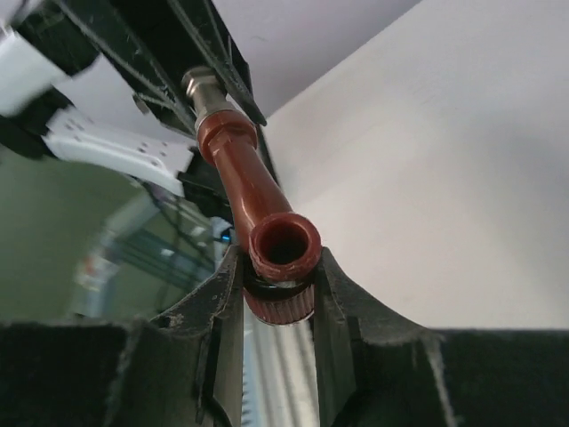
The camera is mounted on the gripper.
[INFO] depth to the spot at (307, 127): 64.1 centimetres
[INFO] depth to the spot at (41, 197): 91.4 centimetres
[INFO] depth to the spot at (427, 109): 49.5 centimetres
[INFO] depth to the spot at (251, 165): 14.6 centimetres
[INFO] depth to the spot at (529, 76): 42.6 centimetres
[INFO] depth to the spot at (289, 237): 12.2 centimetres
